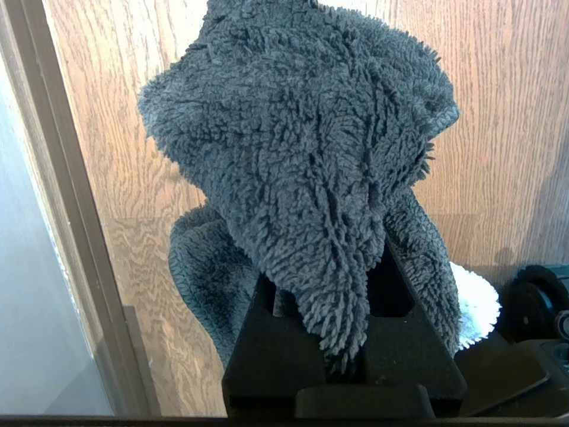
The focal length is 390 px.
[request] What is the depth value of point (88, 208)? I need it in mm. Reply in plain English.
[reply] The z-distance from the camera to point (88, 208) is 489 mm.
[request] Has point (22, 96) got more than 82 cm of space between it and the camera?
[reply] no
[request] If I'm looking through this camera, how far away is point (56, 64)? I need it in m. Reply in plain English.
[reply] In this image, the depth of point (56, 64) is roughly 0.42 m.
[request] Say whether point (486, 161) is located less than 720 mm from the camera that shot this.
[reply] yes
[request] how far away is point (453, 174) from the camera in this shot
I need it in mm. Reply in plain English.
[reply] Relative to the camera, point (453, 174) sits at a depth of 488 mm.
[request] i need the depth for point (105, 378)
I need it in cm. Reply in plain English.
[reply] The z-distance from the camera to point (105, 378) is 54 cm.
